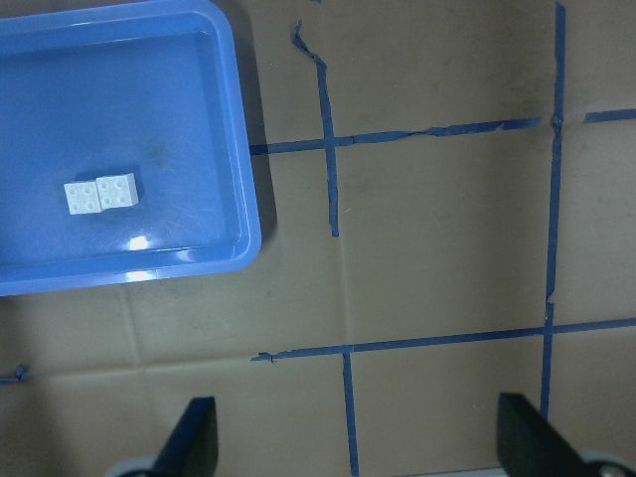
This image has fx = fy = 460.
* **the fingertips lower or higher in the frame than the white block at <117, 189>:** lower
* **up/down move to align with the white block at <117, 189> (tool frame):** up 0.077m
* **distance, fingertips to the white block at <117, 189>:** 0.391m
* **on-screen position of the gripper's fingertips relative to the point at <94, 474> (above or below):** above
